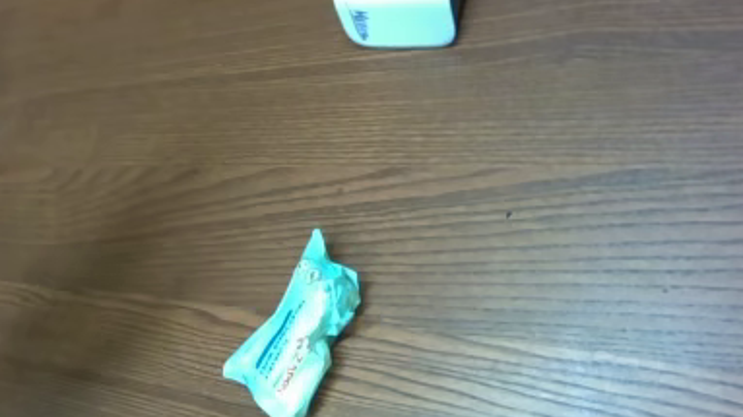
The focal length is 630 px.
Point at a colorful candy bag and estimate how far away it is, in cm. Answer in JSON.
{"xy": [280, 361], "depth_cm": 44.0}
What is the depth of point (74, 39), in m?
0.691
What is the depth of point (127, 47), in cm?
64.8
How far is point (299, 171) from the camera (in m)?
0.515
